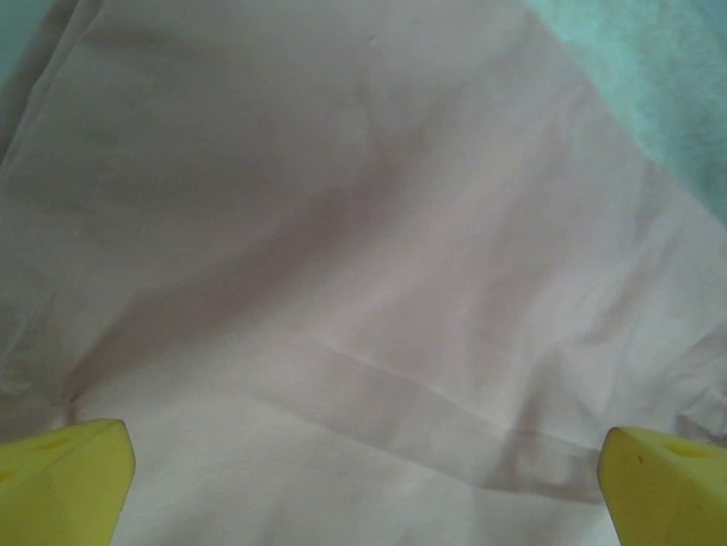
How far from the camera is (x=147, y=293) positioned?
136 mm

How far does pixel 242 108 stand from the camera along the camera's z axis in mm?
156

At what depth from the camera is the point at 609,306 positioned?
0.309 metres

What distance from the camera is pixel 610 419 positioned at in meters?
0.307

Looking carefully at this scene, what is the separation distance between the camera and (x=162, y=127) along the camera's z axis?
0.461ft

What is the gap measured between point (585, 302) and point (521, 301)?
0.224ft

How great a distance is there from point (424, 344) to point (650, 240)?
23.8 centimetres

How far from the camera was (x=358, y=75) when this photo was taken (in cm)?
18.7

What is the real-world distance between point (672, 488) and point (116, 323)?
13.4 cm

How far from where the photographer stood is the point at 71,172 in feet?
0.412

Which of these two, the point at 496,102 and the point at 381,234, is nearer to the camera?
the point at 381,234

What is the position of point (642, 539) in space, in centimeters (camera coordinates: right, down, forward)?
(4.9, 4.7, 8.1)

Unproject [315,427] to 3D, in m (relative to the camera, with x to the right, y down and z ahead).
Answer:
(-0.017, 0.056, 0.170)

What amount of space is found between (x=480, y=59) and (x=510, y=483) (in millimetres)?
216

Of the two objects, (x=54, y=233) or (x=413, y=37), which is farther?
(x=413, y=37)

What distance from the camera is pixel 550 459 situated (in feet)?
0.864

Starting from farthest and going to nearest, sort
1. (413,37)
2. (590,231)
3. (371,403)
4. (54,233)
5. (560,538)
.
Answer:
(590,231), (560,538), (413,37), (371,403), (54,233)

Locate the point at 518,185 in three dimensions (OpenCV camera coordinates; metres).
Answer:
(0.083, -0.047, 0.251)

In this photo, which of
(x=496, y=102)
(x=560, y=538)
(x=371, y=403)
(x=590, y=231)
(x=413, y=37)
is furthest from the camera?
(x=590, y=231)

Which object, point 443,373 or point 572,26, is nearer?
point 443,373

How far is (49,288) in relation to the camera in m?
0.122

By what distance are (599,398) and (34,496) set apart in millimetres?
310

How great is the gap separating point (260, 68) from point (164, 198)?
58mm
